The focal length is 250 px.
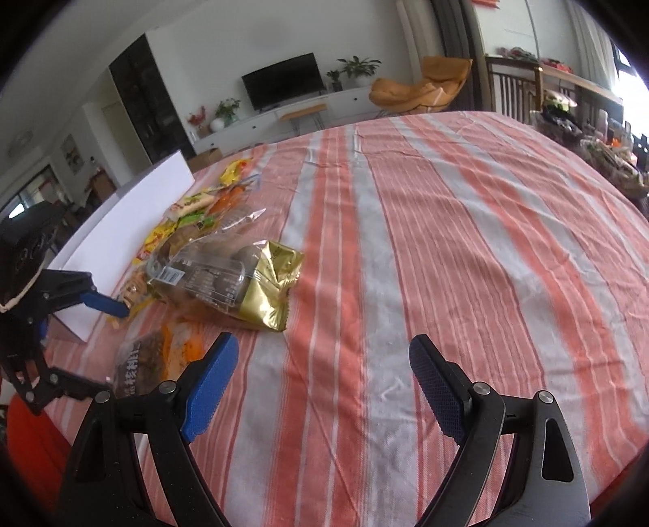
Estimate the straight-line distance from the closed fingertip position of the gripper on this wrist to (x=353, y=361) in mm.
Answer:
28

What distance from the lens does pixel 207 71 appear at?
2.064m

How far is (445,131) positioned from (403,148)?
11.8 centimetres

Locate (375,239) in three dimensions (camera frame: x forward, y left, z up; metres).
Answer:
(0.210, -0.045, 0.024)

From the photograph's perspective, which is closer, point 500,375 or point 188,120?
point 500,375

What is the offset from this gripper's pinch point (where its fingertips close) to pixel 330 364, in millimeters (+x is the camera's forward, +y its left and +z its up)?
(13, -4, -21)

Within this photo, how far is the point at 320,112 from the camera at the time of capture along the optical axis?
2281 mm

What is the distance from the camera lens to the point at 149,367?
0.163m

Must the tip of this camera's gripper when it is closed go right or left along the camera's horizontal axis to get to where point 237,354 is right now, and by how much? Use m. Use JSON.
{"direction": "left", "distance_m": 0.041}

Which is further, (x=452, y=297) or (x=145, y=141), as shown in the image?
(x=145, y=141)

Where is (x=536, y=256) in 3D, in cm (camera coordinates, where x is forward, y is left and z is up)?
(14.3, -16.9, 0.9)

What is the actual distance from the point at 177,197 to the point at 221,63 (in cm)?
282.7

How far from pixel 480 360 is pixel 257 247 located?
16.5 cm

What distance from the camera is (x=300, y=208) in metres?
0.285

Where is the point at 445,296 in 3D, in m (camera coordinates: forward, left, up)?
(0.151, -0.082, -0.019)

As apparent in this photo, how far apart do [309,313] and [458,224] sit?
0.147 metres

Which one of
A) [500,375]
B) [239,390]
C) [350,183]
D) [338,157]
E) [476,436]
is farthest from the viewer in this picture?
[338,157]

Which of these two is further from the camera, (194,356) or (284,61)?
(284,61)

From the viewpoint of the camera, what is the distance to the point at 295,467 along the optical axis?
0.333 ft

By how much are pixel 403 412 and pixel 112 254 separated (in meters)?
0.451

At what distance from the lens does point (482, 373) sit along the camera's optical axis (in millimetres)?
109

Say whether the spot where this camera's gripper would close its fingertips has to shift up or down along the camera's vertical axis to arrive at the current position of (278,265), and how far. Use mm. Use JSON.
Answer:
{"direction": "up", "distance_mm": 38}

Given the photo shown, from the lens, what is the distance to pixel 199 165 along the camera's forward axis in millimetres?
2505

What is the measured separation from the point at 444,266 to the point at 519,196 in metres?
0.143

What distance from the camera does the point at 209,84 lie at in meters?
2.185

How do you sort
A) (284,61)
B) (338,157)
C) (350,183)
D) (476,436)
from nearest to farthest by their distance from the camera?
1. (476,436)
2. (350,183)
3. (338,157)
4. (284,61)

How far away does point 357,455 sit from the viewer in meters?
0.100
